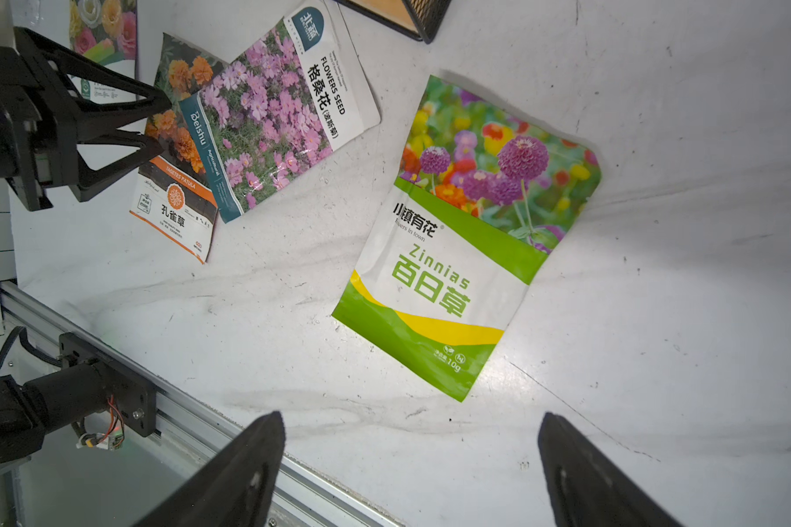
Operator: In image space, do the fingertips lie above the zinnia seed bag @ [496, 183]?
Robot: no
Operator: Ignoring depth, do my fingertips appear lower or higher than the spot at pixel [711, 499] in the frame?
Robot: higher
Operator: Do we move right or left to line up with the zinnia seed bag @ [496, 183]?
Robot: right
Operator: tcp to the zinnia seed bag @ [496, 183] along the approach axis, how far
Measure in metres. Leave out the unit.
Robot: 0.132
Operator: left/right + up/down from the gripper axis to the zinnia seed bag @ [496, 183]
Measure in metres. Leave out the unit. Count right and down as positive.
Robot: [0.053, -0.046]
